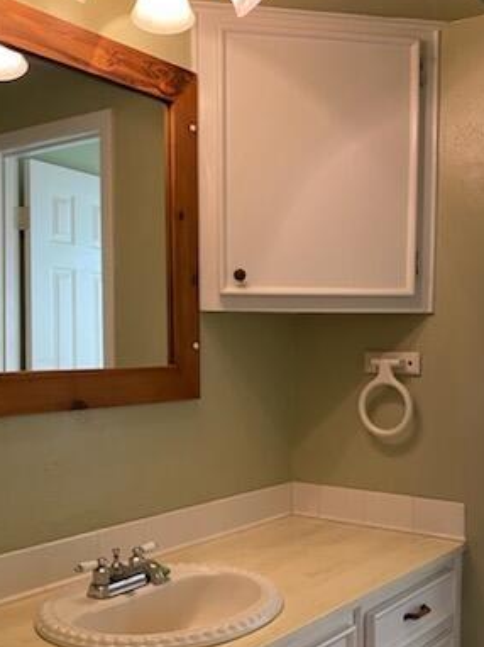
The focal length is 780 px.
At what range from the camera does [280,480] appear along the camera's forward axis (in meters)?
2.43

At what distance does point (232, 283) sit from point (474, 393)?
2.42 feet

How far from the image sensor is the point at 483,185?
2.13 meters

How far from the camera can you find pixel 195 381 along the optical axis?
209 centimetres

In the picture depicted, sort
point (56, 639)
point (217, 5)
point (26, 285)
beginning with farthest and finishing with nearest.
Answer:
1. point (217, 5)
2. point (26, 285)
3. point (56, 639)

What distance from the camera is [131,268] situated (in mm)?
1932

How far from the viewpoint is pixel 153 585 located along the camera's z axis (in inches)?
65.8

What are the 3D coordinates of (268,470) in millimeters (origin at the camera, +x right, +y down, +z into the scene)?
(81, 452, 2384)

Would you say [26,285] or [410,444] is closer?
[26,285]

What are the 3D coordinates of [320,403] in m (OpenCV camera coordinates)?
(0.25, 0.25, 2.43)

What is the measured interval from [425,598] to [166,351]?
0.93 meters

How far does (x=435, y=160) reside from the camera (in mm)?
2191

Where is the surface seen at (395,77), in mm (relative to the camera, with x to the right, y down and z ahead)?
(412, -657, 2128)

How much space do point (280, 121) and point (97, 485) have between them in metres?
1.04

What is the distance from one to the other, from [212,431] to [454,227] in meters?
0.88

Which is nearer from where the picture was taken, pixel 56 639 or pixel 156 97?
pixel 56 639

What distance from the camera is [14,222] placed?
1.69m

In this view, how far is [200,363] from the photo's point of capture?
6.97 ft

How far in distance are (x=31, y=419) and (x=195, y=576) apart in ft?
1.67

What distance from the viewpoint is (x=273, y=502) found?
7.84 feet

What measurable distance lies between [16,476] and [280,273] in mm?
849

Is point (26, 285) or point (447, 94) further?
point (447, 94)

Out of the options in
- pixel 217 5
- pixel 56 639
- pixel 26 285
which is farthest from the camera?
pixel 217 5
